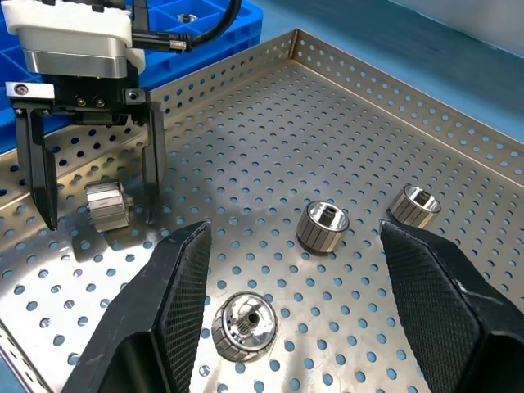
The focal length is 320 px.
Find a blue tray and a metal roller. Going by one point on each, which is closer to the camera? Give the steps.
Blue tray: at (164, 67), depth ≈ 29.4 cm
Metal roller: at (322, 224), depth ≈ 23.4 cm
Compare the depths: 23.4 < 29.4
Answer: metal roller
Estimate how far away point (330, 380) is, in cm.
19.7
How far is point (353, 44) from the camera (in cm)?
46.9
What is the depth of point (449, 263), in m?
0.072
